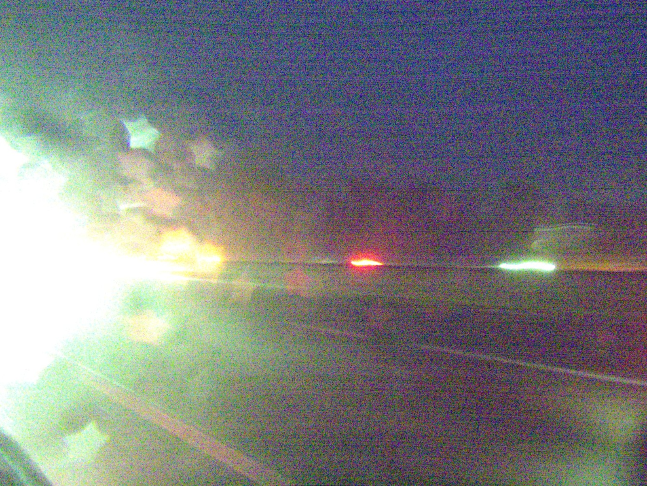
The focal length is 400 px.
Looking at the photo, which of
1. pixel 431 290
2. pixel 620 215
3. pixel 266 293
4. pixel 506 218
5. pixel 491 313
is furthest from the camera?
pixel 506 218

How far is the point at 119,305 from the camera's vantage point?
1114cm

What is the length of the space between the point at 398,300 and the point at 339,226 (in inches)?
2629

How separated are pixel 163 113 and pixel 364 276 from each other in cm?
1141

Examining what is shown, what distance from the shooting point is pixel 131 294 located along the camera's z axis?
13.6 metres

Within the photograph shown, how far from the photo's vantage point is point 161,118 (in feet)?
4.11

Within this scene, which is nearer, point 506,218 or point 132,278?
point 132,278

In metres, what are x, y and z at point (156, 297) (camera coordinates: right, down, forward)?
(-5.33, 1.67, 12.88)

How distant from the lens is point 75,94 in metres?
1.11

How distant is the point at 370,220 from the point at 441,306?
6245cm

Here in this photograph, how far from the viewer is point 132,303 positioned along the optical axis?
11492 millimetres

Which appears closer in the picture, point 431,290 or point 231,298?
point 431,290

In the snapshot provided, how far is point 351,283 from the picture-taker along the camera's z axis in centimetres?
1279

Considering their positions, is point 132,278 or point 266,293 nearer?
point 266,293

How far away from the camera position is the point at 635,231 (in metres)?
18.3

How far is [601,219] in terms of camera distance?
1937 cm

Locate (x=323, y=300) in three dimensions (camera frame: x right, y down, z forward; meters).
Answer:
(0.01, 1.58, 11.35)

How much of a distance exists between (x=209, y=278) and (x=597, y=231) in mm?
18585

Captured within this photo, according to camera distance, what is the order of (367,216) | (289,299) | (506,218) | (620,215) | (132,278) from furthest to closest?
(367,216) → (506,218) → (132,278) → (620,215) → (289,299)

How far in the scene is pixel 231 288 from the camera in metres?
15.1

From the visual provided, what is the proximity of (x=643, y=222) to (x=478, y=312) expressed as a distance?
13.8 m

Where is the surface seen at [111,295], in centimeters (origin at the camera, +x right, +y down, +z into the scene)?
(-709, 171, 1351)

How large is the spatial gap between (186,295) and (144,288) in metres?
3.87
